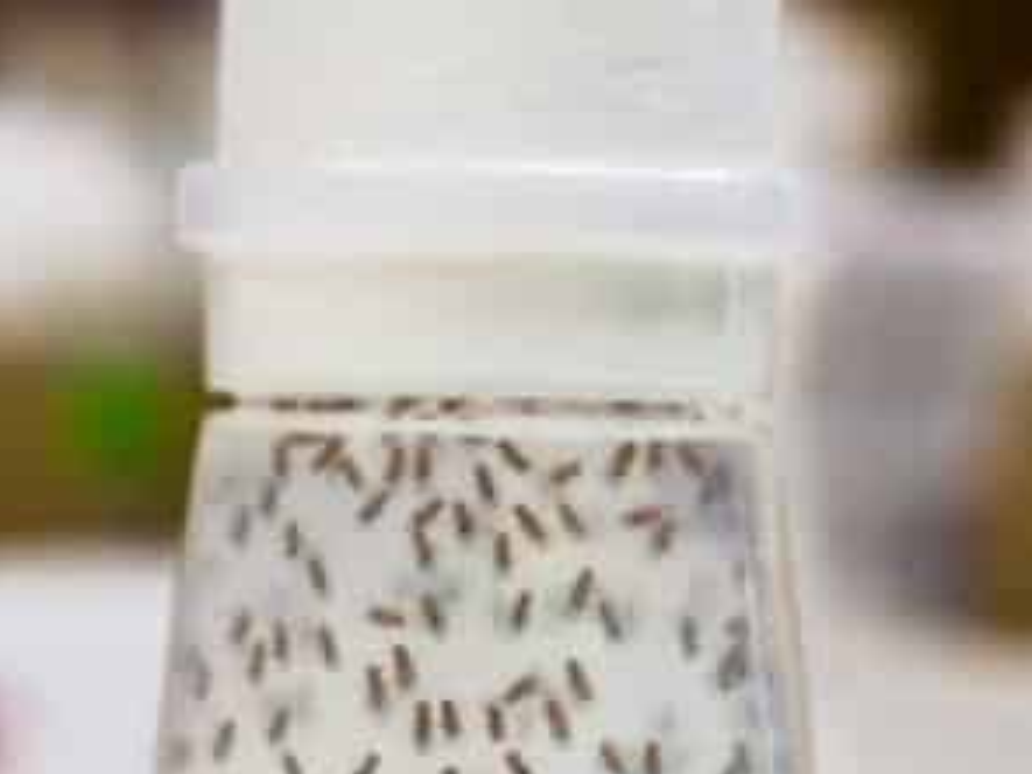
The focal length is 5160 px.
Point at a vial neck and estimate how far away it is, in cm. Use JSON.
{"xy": [498, 330], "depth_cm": 34.0}
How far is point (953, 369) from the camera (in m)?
0.666
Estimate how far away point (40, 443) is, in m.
0.674
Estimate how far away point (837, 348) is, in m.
0.669
